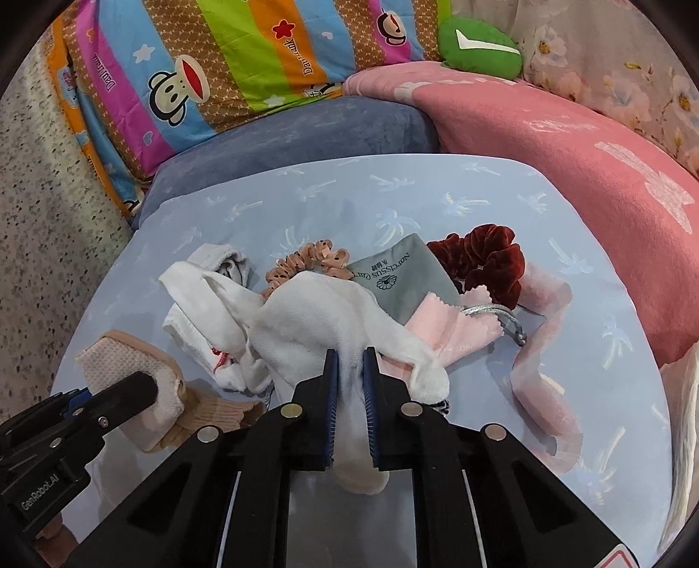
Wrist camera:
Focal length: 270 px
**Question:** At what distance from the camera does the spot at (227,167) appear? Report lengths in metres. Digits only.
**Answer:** 0.455

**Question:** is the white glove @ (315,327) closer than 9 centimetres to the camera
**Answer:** No

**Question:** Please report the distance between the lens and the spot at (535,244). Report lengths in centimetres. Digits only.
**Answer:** 19.9

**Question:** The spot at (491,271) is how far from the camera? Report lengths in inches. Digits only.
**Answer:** 5.7

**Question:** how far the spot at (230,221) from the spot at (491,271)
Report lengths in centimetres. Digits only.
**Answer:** 28.1

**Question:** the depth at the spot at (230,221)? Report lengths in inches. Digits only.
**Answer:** 11.6

